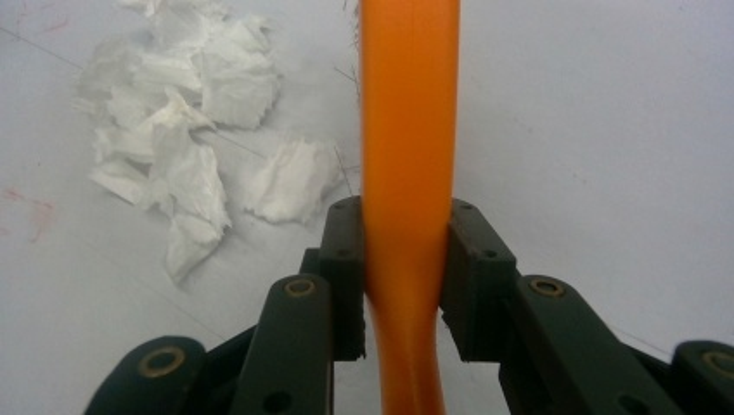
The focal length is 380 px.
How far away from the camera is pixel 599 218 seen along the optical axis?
6.64 inches

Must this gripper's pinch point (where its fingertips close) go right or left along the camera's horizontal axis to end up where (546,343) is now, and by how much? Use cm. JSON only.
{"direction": "right", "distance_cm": 1.9}

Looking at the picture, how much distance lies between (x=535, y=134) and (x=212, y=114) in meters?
0.178

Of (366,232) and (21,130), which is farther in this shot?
(21,130)

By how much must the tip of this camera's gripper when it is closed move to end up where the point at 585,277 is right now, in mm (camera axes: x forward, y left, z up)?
(51, -87, -24)

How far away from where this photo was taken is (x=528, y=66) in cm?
19.3

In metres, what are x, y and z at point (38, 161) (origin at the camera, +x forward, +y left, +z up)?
(0.241, 0.211, 0.029)

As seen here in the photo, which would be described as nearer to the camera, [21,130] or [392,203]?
[392,203]

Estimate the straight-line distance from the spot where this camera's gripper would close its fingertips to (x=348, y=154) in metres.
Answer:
0.096

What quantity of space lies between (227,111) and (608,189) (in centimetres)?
20.4

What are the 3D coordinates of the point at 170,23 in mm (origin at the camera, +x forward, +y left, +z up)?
(244, 128, 120)

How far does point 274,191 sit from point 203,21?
132 millimetres

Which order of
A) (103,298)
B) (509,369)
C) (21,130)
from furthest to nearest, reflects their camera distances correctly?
1. (21,130)
2. (103,298)
3. (509,369)

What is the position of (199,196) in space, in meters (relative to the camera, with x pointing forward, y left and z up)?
(0.201, 0.089, 0.006)

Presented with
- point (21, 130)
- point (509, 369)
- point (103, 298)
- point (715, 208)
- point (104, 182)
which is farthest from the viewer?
point (21, 130)

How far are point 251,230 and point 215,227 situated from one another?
0.72 inches

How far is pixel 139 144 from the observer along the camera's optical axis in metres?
0.228

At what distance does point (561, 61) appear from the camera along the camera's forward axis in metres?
0.190

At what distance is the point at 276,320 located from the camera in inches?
2.46

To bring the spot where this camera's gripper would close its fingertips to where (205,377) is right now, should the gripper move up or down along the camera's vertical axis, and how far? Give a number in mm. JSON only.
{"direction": "down", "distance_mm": 20}

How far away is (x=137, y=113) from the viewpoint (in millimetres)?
235

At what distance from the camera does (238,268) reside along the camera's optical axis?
19.5 centimetres

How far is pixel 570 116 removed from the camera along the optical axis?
18.3 centimetres

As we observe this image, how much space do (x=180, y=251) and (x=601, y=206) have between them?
20.3cm

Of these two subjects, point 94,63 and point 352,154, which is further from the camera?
point 94,63

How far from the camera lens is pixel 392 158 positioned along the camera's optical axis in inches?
3.39

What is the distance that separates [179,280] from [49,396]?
0.302 feet
